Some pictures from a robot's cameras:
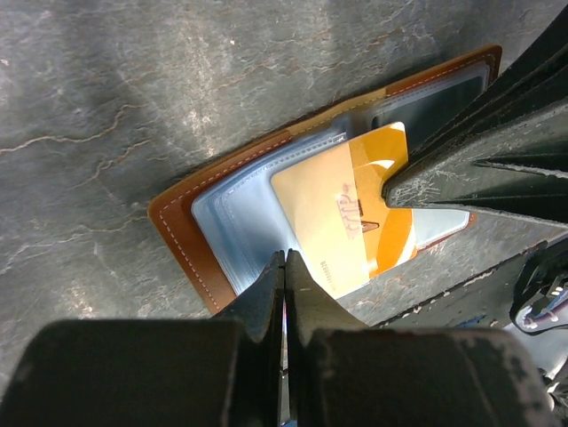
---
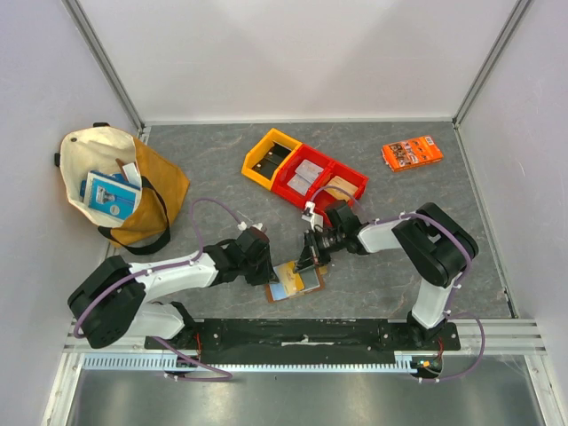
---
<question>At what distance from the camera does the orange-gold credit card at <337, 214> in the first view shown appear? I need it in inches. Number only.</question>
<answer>5.8</answer>
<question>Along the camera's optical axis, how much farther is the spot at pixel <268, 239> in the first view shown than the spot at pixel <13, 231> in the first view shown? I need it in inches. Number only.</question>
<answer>1.6</answer>
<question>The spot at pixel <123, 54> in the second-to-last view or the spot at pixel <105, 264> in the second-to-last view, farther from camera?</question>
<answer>spot at pixel <105, 264> in the second-to-last view</answer>
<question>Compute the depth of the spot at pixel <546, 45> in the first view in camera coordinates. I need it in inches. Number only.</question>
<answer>4.5</answer>
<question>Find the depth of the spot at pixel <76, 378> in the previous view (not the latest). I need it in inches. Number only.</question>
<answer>1.2</answer>
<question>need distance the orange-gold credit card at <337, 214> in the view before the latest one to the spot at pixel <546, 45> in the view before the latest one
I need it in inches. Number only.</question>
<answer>3.6</answer>
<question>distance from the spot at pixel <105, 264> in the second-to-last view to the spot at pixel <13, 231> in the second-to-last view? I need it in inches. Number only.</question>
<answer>1.1</answer>
